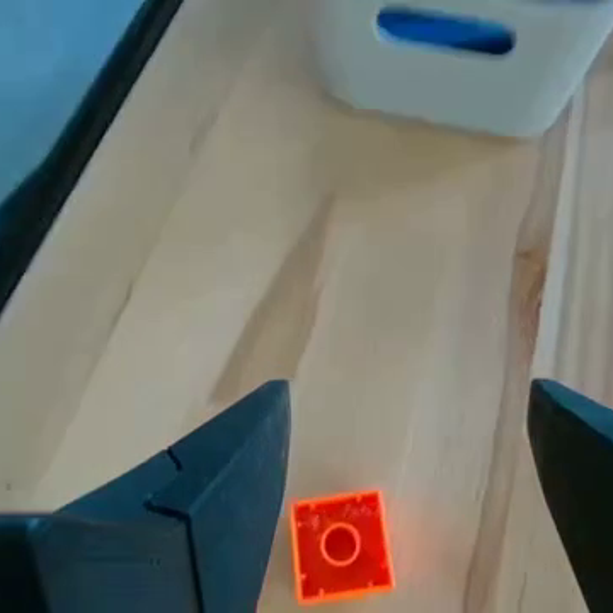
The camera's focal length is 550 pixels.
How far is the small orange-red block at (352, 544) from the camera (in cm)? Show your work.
Actual size ≈ 3.2 cm
Endpoints: (293, 553), (389, 540)
Apparent size = √((389 − 293)² + (553 − 540)²) = 97 px
Distance = focal length × actual size / apparent size = 550 × 3.2 / 97 = 18.1 cm
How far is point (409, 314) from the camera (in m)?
0.238
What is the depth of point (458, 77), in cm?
24.0
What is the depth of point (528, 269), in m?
0.246
